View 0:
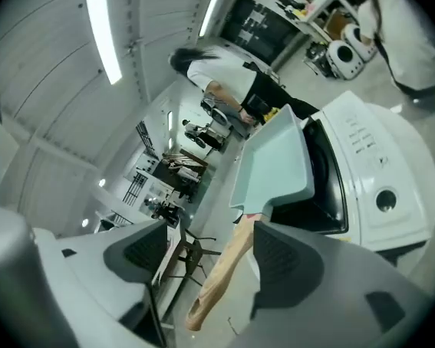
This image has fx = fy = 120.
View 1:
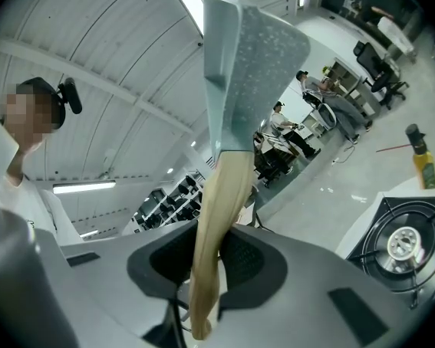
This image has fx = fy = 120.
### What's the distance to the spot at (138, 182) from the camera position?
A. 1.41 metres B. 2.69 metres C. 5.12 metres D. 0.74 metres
B

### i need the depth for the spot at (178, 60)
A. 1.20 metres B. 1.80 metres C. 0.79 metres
A

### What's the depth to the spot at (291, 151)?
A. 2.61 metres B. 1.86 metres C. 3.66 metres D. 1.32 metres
C

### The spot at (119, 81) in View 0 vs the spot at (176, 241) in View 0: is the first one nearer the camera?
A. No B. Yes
A

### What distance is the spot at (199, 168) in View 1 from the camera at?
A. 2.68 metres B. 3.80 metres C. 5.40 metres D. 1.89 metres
A

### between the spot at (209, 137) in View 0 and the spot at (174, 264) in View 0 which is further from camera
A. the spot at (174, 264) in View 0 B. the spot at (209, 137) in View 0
B

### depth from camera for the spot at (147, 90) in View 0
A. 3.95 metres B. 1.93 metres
B

